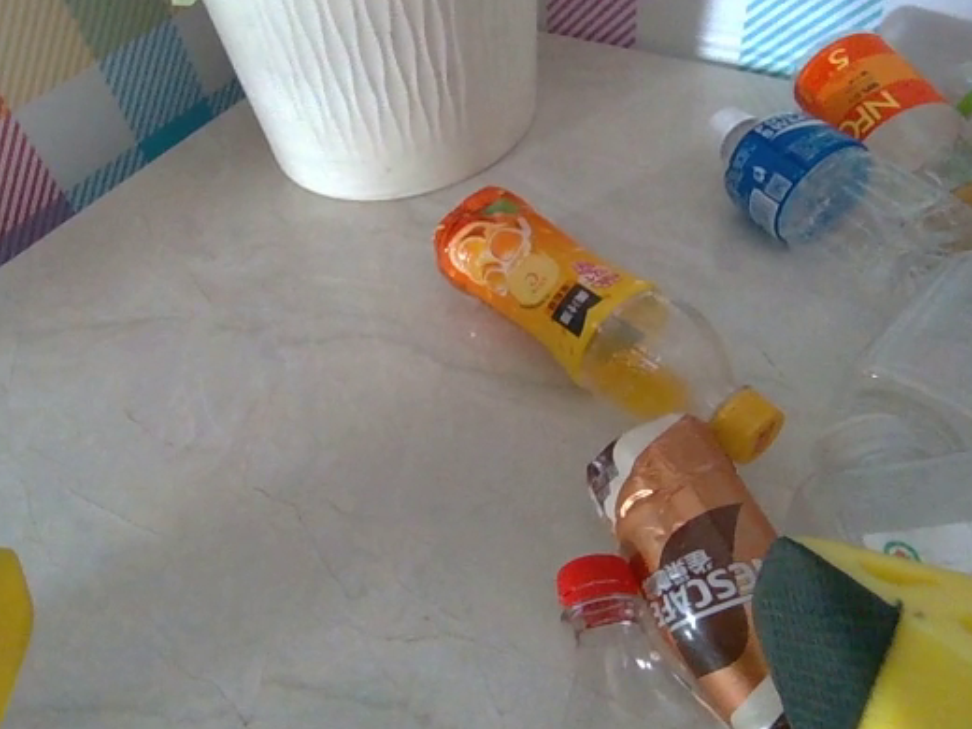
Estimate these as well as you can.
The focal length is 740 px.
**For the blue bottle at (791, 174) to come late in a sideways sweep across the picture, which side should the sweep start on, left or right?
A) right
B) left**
B

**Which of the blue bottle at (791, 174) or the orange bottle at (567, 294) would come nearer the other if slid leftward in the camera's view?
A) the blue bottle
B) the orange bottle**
A

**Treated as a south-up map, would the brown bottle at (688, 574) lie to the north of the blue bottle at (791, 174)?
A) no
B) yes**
B

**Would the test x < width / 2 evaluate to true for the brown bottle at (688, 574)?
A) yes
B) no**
B

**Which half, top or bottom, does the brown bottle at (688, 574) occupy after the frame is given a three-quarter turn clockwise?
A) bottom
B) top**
B

